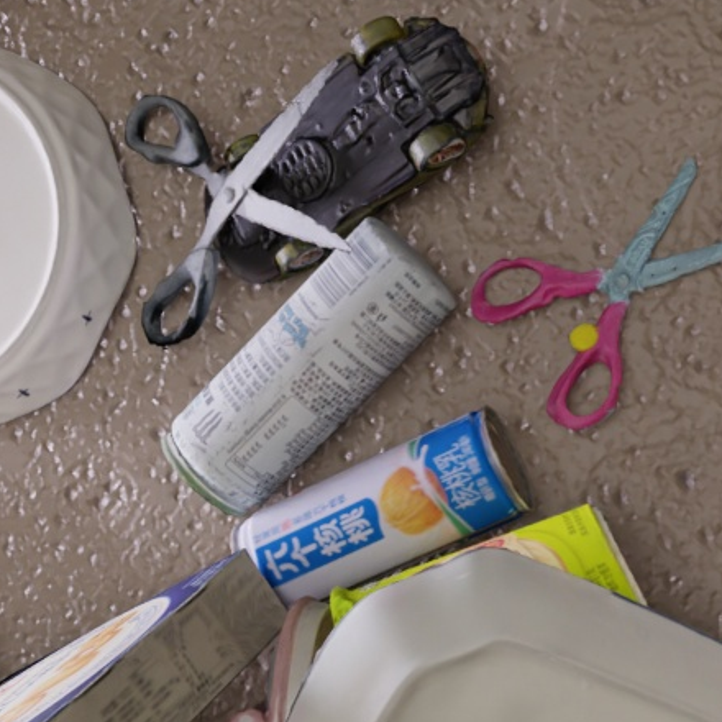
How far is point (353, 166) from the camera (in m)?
0.68
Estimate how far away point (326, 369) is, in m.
0.67
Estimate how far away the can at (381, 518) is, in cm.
69.3
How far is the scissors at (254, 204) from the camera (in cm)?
70.1
